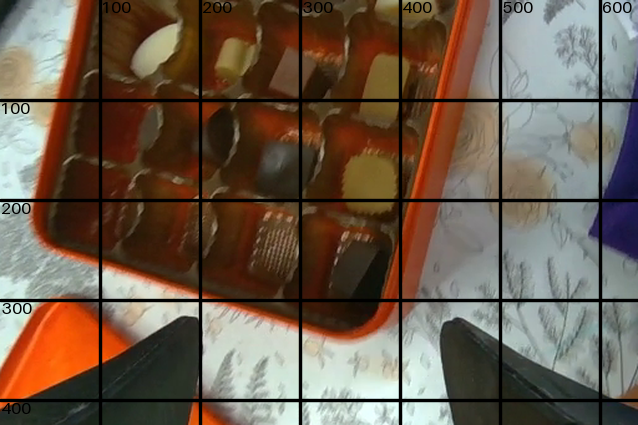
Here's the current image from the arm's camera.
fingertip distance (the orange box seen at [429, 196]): 10.1 cm.
